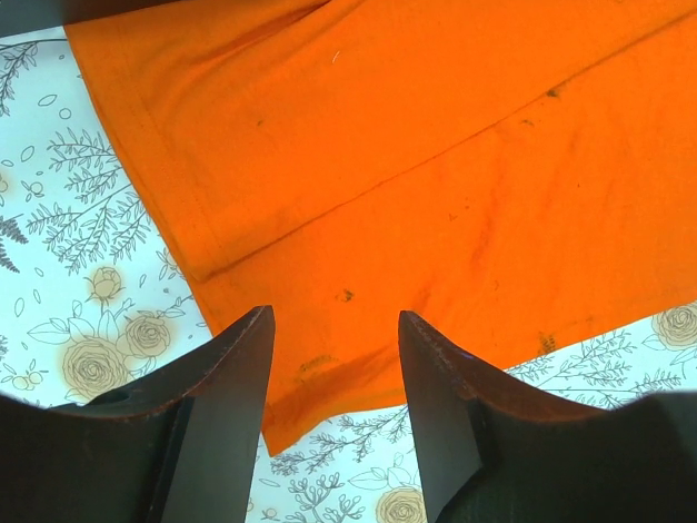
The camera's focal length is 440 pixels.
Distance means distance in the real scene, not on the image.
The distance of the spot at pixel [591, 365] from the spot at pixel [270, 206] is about 22.0 cm.
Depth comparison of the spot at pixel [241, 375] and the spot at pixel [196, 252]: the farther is the spot at pixel [196, 252].
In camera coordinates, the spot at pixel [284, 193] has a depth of 24.0 cm.
